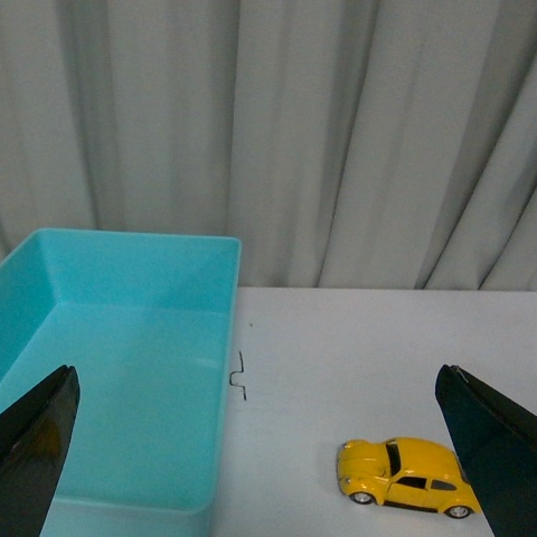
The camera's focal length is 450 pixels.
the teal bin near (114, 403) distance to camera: 42 cm
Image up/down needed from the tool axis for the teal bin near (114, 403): down
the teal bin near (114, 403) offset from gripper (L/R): left 10 cm
